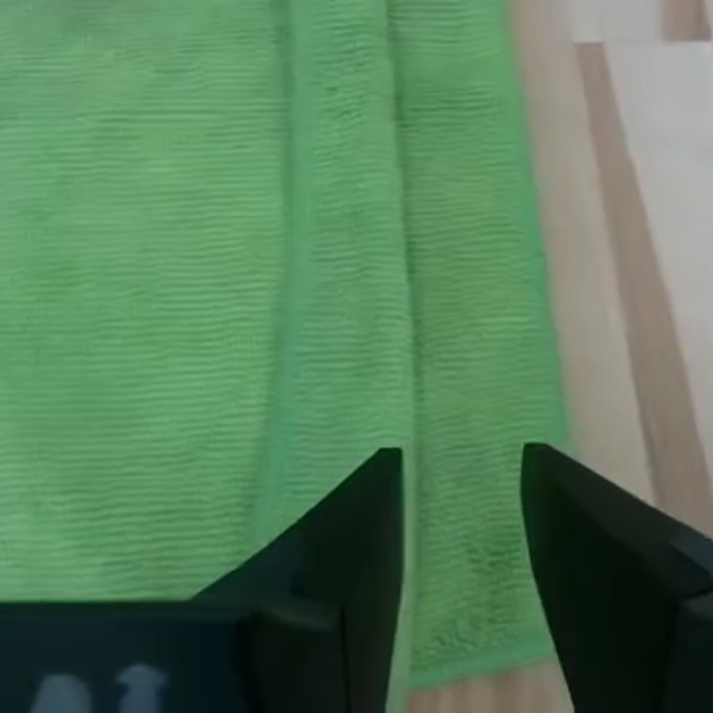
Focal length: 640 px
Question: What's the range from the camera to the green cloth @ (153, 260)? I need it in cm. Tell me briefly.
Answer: About 16.4 cm.

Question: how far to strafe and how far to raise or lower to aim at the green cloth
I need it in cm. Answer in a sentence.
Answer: Move the gripper 7.4 cm left and 2.4 cm up.

